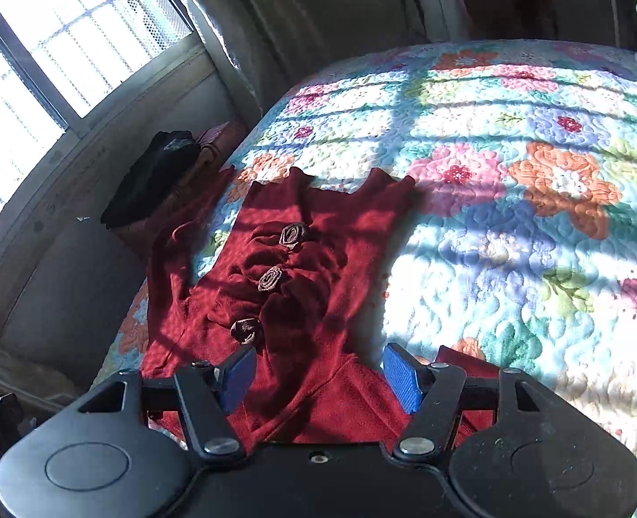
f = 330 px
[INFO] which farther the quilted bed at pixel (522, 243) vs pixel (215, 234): pixel (215, 234)
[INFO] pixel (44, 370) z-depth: 0.653 metres
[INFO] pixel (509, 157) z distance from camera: 0.427 metres
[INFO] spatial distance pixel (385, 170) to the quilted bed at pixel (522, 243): 0.263 metres
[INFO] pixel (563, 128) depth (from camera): 0.412 metres
